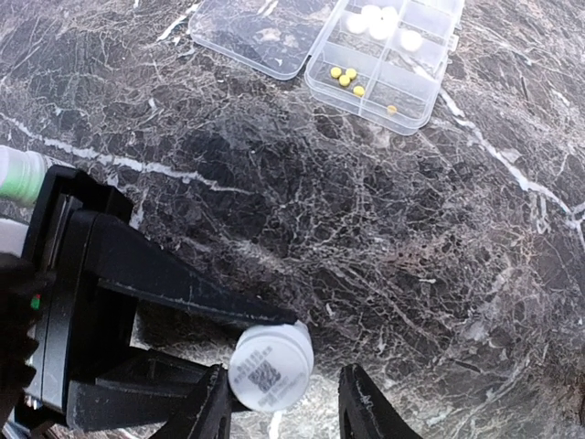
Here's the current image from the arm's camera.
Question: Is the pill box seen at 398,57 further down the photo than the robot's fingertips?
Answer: No.

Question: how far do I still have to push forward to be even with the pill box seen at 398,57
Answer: The pill box seen at 398,57 is 11.3 centimetres ahead.

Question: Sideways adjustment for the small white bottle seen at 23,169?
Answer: Close to 14.1 centimetres to the left.

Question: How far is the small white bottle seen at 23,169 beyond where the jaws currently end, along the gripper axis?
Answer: Around 6.4 centimetres to go.

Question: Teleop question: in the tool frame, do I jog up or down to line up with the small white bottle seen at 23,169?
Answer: The gripper should go up.

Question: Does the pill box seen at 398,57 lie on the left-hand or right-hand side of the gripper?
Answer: Right, no doubt.

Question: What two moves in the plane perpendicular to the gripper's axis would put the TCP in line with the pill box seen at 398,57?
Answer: It's 6.3 centimetres to the right and 10.4 centimetres up.

